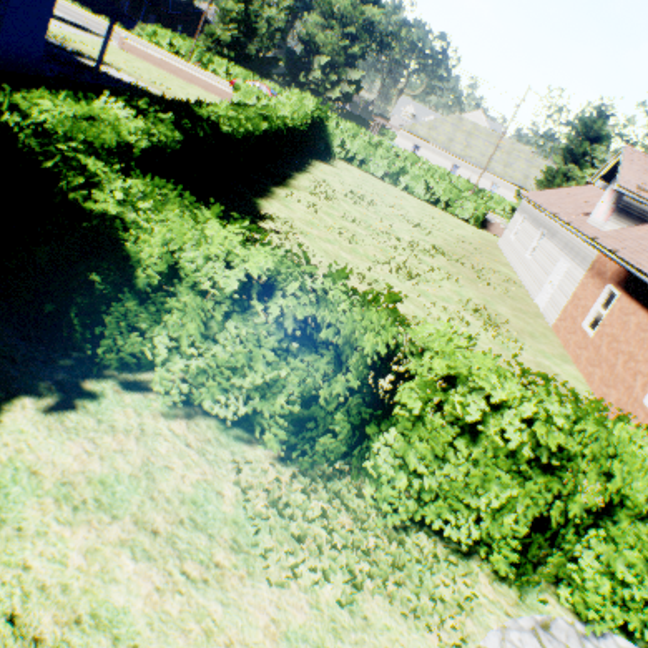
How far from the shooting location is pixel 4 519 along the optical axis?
15.7 ft

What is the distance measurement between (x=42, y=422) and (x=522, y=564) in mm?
5558

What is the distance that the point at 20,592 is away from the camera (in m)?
4.38

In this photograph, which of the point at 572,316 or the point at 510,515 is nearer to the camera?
the point at 510,515

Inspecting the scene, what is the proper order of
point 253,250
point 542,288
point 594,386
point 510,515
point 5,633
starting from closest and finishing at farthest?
point 5,633
point 253,250
point 510,515
point 594,386
point 542,288

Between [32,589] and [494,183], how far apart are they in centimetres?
6110

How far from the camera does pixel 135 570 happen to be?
16.1ft

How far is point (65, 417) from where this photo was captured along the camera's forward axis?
5.94 m

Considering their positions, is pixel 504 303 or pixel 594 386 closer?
pixel 594 386

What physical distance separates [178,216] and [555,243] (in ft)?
67.3

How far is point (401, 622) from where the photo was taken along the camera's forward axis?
18.5 ft

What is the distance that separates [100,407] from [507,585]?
5.16 m

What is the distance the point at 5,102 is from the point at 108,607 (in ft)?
20.4

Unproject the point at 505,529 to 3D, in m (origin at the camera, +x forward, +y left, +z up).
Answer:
(6.31, -2.06, -2.23)

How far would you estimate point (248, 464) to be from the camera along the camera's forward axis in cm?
655

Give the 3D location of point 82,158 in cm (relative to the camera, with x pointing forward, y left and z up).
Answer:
(654, 302, 211)

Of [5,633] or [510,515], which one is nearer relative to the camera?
[5,633]

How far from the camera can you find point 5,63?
17044 mm

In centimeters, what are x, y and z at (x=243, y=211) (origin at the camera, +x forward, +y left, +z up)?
(1511, 231, 333)

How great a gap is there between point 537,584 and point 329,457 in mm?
2785

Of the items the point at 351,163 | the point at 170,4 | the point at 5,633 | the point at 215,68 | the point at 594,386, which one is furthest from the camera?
the point at 170,4

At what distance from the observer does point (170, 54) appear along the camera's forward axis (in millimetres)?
50661

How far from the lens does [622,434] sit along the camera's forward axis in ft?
21.2
